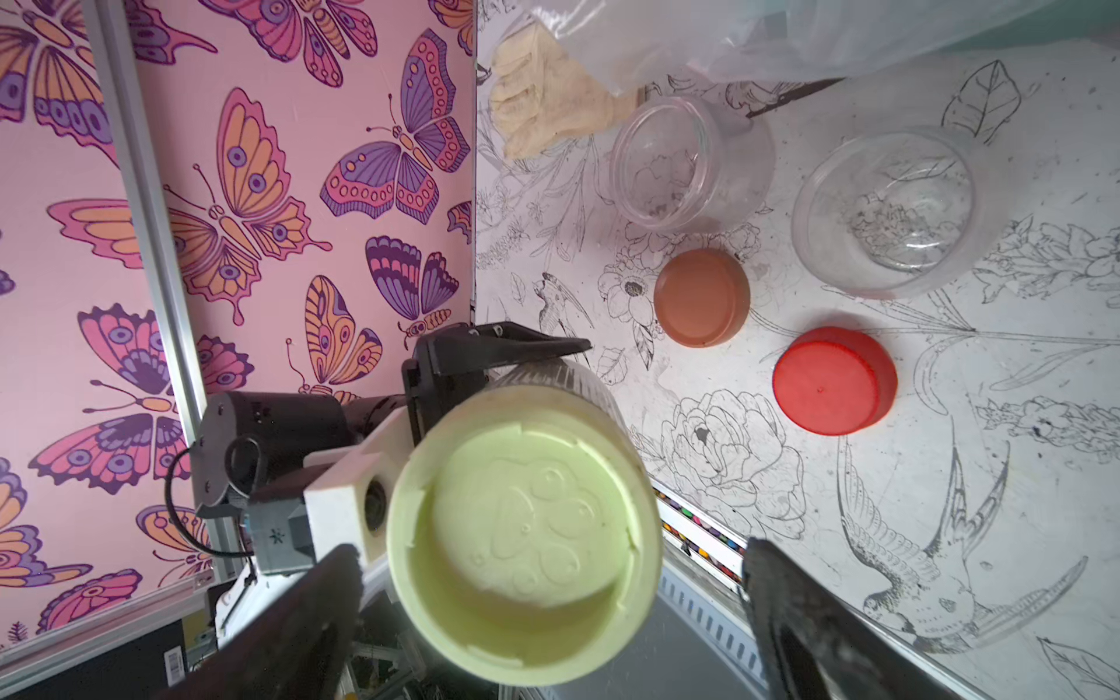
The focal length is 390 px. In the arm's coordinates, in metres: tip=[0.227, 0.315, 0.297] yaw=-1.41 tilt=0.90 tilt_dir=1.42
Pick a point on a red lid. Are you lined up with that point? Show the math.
Red lid: at (834, 373)
Spot straight below the gripper: (626, 520)
Error right in the picture ≈ -0.013 m, after correcting for the viewing angle (in raw pixels, the point is right of the landing spot)
Error up in the picture ≈ -0.005 m, after correcting for the viewing angle (in raw pixels, the point is above the landing spot)
Picture right, in the arm's axes = (cos(yaw), sin(yaw)) = (cos(-1.41), sin(-1.41)) = (0.160, -0.987)
Picture up, in the arm's axes = (-sin(yaw), cos(yaw)) = (0.987, 0.160)
Move = error right × picture right + error up × picture up = -0.013 × (0.160, -0.987) + (-0.005) × (0.987, 0.160) = (-0.007, 0.012) m
New position = tip + move = (0.227, 0.315) + (-0.007, 0.012) = (0.220, 0.327) m
Length of the move = √((-0.007)² + 0.012²) = 0.014 m
Lined up (within 0.02 m)? 0.014 < 0.02, so yes
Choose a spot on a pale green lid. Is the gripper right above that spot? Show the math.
Pale green lid: at (527, 535)
Spot straight below the gripper: (626, 520)
Error right in the picture ≈ -0.023 m
Error up in the picture ≈ -0.009 m
Picture right, in the arm's axes = (cos(yaw), sin(yaw)) = (cos(-1.41), sin(-1.41)) = (0.160, -0.987)
Picture up, in the arm's axes = (-sin(yaw), cos(yaw)) = (0.987, 0.160)
Move = error right × picture right + error up × picture up = -0.023 × (0.160, -0.987) + (-0.009) × (0.987, 0.160) = (-0.013, 0.021) m
New position = tip + move = (0.227, 0.315) + (-0.013, 0.021) = (0.214, 0.336) m
Length of the move = √((-0.013)² + 0.021²) = 0.025 m
Lined up (within 0.02 m)? 0.025 ≥ 0.02, so no
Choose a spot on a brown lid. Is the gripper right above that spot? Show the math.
Brown lid: at (702, 290)
Spot straight below the gripper: (626, 520)
Error right in the picture ≈ -0.119 m, after correcting for the viewing angle (in raw pixels, the point is right of the landing spot)
Error up in the picture ≈ 0.039 m
Picture right, in the arm's axes = (cos(yaw), sin(yaw)) = (cos(-1.41), sin(-1.41)) = (0.160, -0.987)
Picture up, in the arm's axes = (-sin(yaw), cos(yaw)) = (0.987, 0.160)
Move = error right × picture right + error up × picture up = -0.119 × (0.160, -0.987) + 0.039 × (0.987, 0.160) = (0.019, 0.124) m
New position = tip + move = (0.227, 0.315) + (0.019, 0.124) = (0.246, 0.439) m
Length of the move = √(0.019² + 0.124²) = 0.125 m
Lined up (within 0.02 m)? 0.125 ≥ 0.02, so no
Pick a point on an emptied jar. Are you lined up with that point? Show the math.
Emptied jar: at (694, 154)
Spot straight below the gripper: (626, 520)
Error right in the picture ≈ -0.085 m, after correcting for the viewing angle (in raw pixels, the point is right of the landing spot)
Error up in the picture ≈ 0.125 m
Picture right, in the arm's axes = (cos(yaw), sin(yaw)) = (cos(-1.41), sin(-1.41)) = (0.160, -0.987)
Picture up, in the arm's axes = (-sin(yaw), cos(yaw)) = (0.987, 0.160)
Move = error right × picture right + error up × picture up = -0.085 × (0.160, -0.987) + 0.125 × (0.987, 0.160) = (0.110, 0.104) m
New position = tip + move = (0.227, 0.315) + (0.110, 0.104) = (0.337, 0.419) m
Length of the move = √(0.110² + 0.104²) = 0.151 m
Lined up (within 0.02 m)? 0.151 ≥ 0.02, so no
